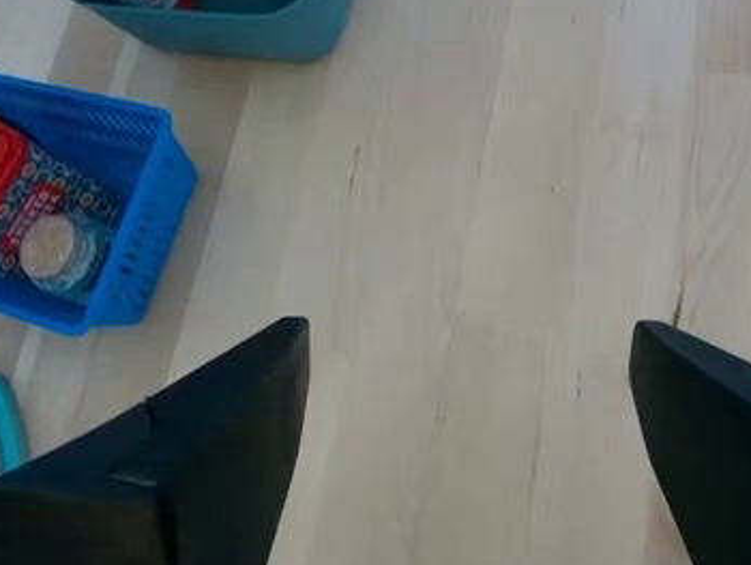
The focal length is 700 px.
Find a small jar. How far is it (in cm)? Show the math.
Location: (65, 243)
Edges: (47, 289), (77, 215)
Size in the image = sqrt((77 - 47)^2 + (289 - 215)^2) = 80 px
Actual size ≈ 3.6 cm
Depth = focal length * actual size / size in the image = 700 * 3.6 / 80 = 31.5 cm
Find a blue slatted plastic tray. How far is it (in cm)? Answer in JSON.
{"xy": [108, 134], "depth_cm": 36.7}
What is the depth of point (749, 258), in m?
0.31
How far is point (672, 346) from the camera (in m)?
0.09
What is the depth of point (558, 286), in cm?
32.2
